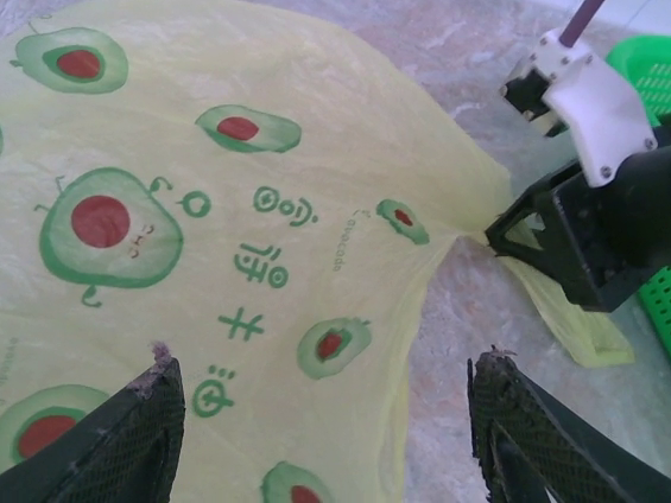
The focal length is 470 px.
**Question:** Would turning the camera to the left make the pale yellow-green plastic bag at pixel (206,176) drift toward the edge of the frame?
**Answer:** No

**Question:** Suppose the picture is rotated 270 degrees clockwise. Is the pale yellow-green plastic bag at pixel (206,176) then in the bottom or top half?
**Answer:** Bottom

